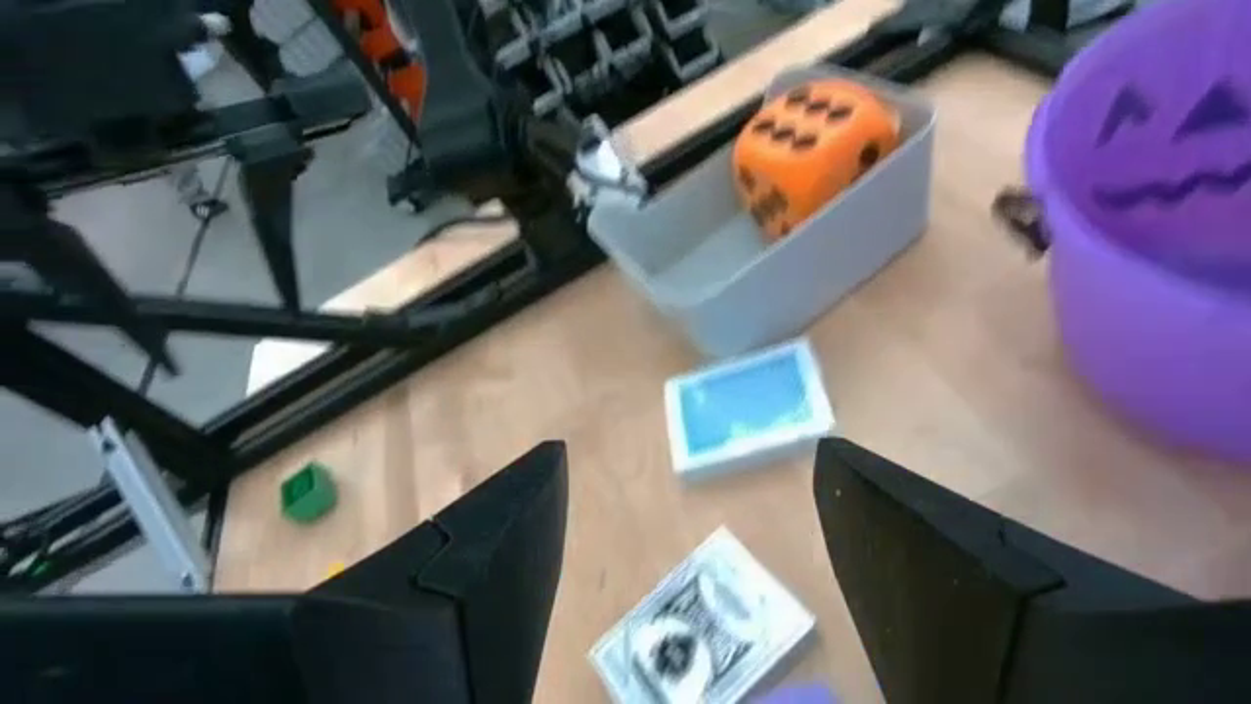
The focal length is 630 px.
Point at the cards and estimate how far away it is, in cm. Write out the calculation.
Pixel: (745, 409)
Endpoints: (668, 436), (823, 387)
Apparent span = √((823 − 668)² + (436 − 387)²) = 163 px
Real span ≈ 9.2 cm
Depth = focal length × real span ÷ apparent span = 630 × 9.2 ÷ 163 = 35.6 cm
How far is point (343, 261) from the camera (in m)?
2.547
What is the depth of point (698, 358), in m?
0.423
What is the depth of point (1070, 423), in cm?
30.4
